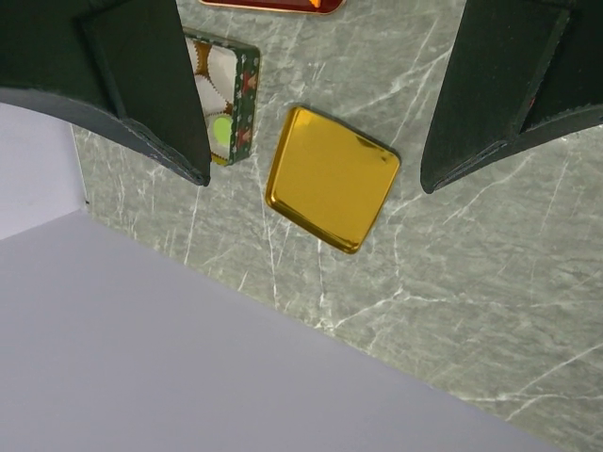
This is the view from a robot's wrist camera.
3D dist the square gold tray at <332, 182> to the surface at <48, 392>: 52.0 cm
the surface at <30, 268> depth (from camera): 76.6 cm
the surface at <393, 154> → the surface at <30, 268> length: 77.1 cm
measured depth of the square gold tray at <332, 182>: 54.1 cm
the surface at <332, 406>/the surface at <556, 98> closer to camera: the surface at <556, 98>
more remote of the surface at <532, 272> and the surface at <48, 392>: the surface at <48, 392>
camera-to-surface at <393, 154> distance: 47.0 cm
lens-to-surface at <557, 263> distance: 43.2 cm
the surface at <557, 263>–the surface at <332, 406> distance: 37.2 cm
